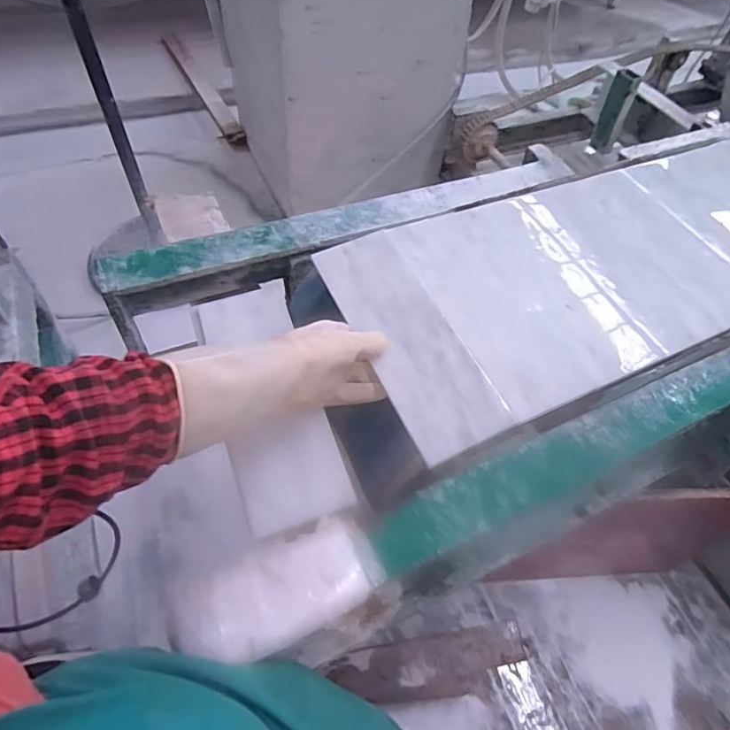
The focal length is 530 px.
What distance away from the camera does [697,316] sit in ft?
2.015

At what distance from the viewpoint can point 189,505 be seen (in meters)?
1.261

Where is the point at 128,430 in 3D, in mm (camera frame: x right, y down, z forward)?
(-157, 43, 374)

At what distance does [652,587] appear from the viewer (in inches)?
45.16

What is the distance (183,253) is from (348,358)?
0.981ft

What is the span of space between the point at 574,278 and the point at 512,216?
124 mm

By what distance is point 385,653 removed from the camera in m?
0.941

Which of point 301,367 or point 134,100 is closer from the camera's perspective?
point 301,367

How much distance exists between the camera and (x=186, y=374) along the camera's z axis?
1.347 ft

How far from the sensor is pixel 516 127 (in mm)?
1892

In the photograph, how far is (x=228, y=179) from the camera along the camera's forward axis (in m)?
1.867

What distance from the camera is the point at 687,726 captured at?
0.999 metres

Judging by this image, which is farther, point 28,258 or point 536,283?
point 28,258

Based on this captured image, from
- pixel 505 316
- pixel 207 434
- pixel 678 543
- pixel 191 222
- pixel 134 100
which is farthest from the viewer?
pixel 134 100

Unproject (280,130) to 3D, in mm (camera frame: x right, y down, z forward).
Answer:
(-235, -664, 1502)

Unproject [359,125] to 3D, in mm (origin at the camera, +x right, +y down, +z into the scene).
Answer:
(-11, -691, 1509)

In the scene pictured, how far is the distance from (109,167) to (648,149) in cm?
173.1

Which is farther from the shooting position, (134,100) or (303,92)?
(134,100)

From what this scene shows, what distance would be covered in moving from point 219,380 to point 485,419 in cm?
25.8

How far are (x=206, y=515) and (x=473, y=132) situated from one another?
1.271 metres

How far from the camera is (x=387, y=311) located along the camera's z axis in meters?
0.603

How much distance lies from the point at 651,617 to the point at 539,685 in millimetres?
297

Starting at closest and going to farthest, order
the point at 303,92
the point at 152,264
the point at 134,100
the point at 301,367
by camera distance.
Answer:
the point at 301,367, the point at 152,264, the point at 303,92, the point at 134,100
